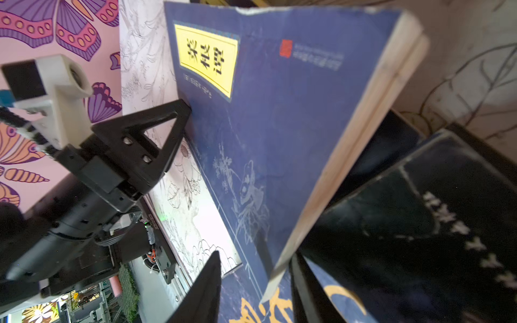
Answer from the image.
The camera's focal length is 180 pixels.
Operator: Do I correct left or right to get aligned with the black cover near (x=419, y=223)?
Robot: right
